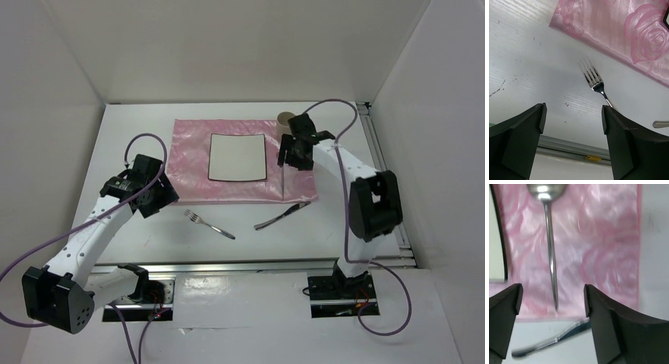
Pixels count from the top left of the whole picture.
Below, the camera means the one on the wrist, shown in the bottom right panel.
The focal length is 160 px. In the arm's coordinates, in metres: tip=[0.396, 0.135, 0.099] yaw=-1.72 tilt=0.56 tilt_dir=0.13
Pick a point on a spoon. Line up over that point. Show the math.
Spoon: pixel (549, 232)
Going straight down, the gripper lands at: (563, 264)
Offset right in the picture ≈ -0.019 m
Offset up in the picture ≈ 0.044 m
Picture right, in the arm's axes = (cos(yaw), sin(yaw)) = (cos(-1.72), sin(-1.72)) = (-0.149, -0.989)
Picture up, in the arm's axes = (-sin(yaw), cos(yaw)) = (0.989, -0.149)
Move = offset right * picture right + offset up * picture up = -0.019 * (-0.149, -0.989) + 0.044 * (0.989, -0.149) = (0.046, 0.012) m
Goal = tip + move = (0.396, 0.135) + (0.046, 0.012) = (0.442, 0.147) m
Distance to move = sqrt(0.046^2 + 0.012^2) = 0.048 m
Lined up before the move (within 0.02 m)? 0.048 >= 0.02, so no
